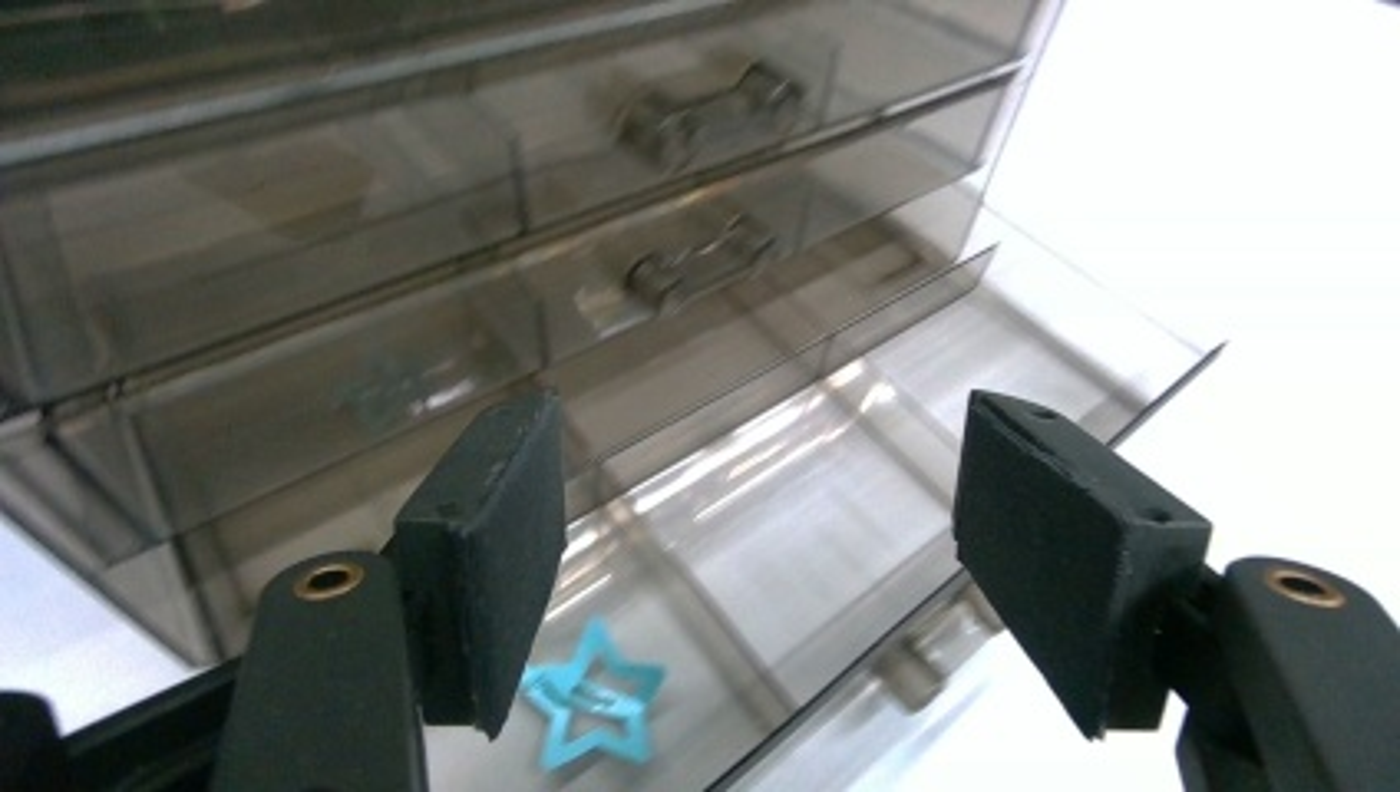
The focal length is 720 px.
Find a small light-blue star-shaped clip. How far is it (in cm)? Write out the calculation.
Position in the image: (562, 691)
Endpoints: (588, 622), (598, 750)
Span in the image = √((598 − 588)² + (750 − 622)²) = 128 px
Real span ≈ 2.5 cm
Depth = focal length × real span ÷ span in the image = 720 × 2.5 ÷ 128 = 14.1 cm
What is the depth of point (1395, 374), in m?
0.231
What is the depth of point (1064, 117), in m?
0.329
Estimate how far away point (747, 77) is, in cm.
13.4
